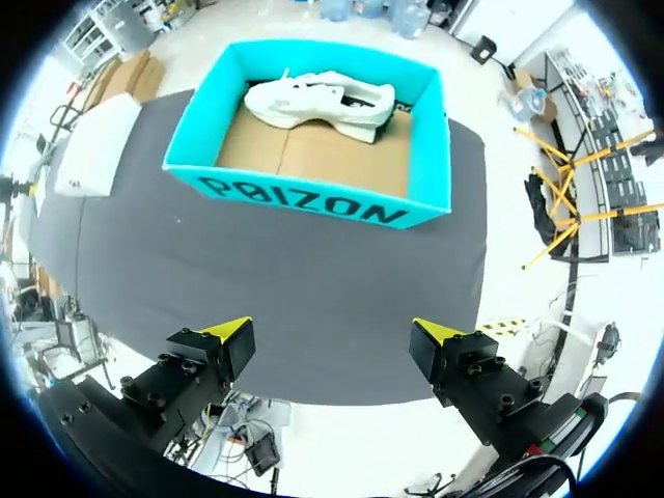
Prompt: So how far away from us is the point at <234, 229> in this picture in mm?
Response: 389

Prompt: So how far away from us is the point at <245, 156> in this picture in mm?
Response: 389

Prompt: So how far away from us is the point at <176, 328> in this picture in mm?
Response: 367

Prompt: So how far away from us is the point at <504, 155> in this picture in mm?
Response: 1319

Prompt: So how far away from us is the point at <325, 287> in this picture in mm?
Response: 397

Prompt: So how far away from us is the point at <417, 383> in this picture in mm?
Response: 403

